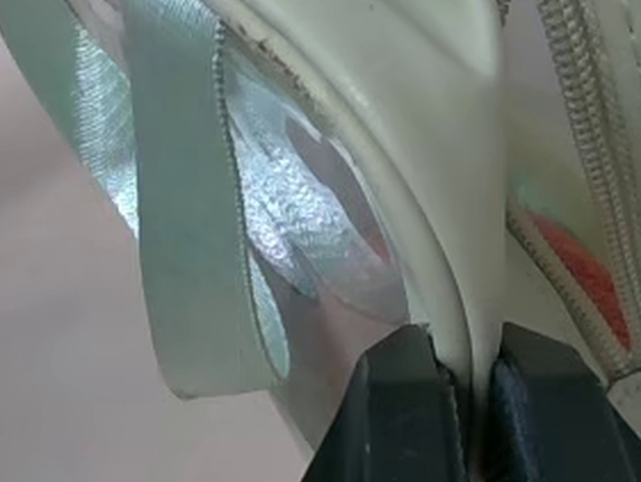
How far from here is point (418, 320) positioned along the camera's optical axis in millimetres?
89

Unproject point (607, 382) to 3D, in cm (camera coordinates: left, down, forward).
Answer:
(-3.9, 1.9, 12.1)

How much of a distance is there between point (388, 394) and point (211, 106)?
5.6cm

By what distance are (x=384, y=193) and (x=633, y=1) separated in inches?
1.50

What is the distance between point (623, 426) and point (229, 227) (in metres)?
0.082

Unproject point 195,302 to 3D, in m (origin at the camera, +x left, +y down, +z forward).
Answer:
(0.022, 0.011, 0.162)

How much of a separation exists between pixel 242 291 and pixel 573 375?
0.081 meters

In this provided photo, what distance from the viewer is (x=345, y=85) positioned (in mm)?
85

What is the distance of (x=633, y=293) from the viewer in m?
0.114

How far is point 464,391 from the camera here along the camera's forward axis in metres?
0.085

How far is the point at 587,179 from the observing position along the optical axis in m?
0.105

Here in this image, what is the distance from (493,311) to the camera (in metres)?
0.086

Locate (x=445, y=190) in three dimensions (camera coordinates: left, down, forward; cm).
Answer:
(-1.2, -0.5, 8.5)

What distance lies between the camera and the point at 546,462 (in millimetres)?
69

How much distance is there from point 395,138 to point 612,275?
0.044 metres

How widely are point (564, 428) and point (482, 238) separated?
0.021 metres

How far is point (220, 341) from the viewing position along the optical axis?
16.5cm

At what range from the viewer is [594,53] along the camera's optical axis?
9.8 centimetres
